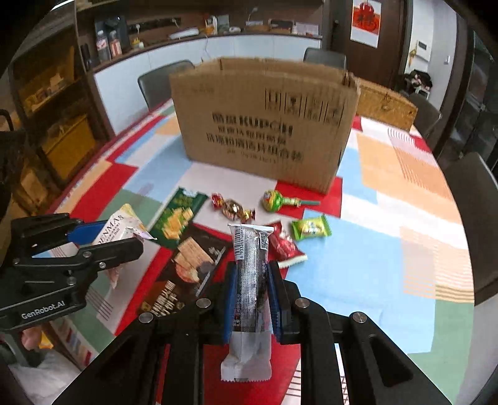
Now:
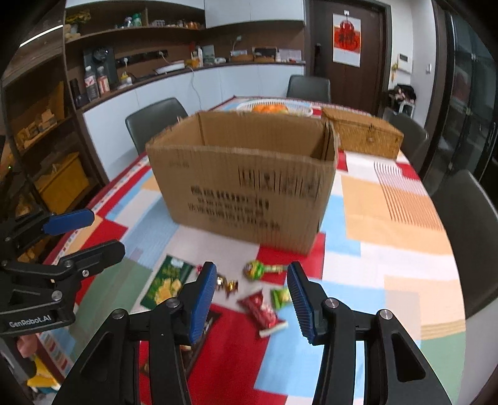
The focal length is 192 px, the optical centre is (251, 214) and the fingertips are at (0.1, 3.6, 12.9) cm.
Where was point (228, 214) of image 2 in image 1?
[249, 143]
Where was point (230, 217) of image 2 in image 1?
[250, 147]
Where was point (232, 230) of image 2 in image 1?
[251, 163]
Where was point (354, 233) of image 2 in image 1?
[370, 182]
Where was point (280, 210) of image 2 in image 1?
[303, 137]
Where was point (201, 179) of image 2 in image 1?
[225, 104]
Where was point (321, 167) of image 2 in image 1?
[346, 92]
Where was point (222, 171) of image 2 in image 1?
[248, 94]
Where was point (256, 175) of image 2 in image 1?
[282, 97]
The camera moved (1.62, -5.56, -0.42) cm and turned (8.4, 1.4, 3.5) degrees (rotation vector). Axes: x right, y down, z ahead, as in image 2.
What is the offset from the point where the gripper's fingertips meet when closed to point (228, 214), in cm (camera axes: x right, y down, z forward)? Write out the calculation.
Match in image 1: (249, 143)
Lens distortion: too large to triangulate
Depth by eye ≈ 24.8 cm
Right of the camera = (x - centre x) × depth / focal length = (228 - 251) × 24.8 / 192 = -3.0 cm
Down from the camera = (y - centre y) × depth / focal length = (214 - 214) × 24.8 / 192 = 0.0 cm
From the fingertips = (right, down, depth) - fingertips = (-3.0, 0.0, 24.8) - (0.1, 3.6, 12.9) = (-3.1, -3.6, 11.9) cm
Between the fingers? no
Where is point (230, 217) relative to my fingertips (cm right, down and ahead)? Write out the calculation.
Match in image 1: (250, 147)
Lens distortion: too large to triangulate
Depth by eye ≈ 25.4 cm
Right of the camera = (x - centre x) × depth / focal length = (230 - 251) × 25.4 / 192 = -2.8 cm
Down from the camera = (y - centre y) × depth / focal length = (217 - 214) × 25.4 / 192 = 0.4 cm
From the fingertips = (right, down, depth) - fingertips = (-2.8, 0.4, 25.4) - (0.1, 3.6, 12.9) = (-2.9, -3.2, 12.5) cm
Between the fingers? no
